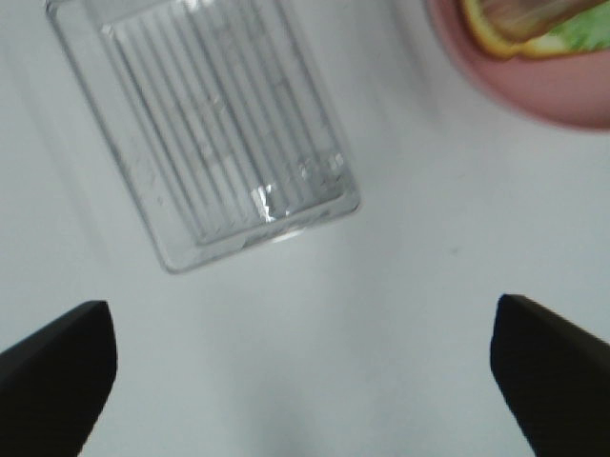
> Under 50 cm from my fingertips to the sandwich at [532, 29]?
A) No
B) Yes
B)
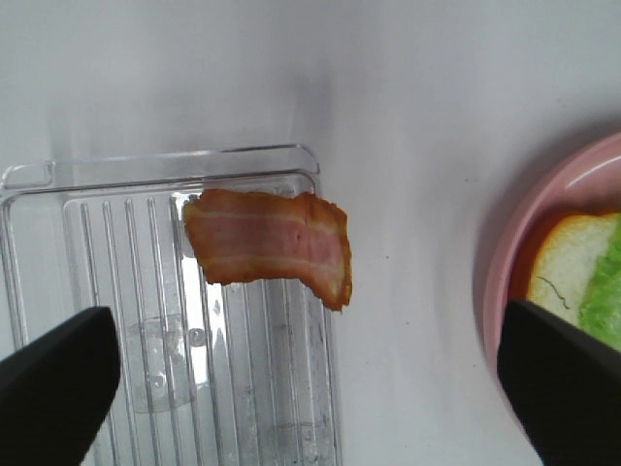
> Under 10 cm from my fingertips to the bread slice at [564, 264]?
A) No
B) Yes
A)
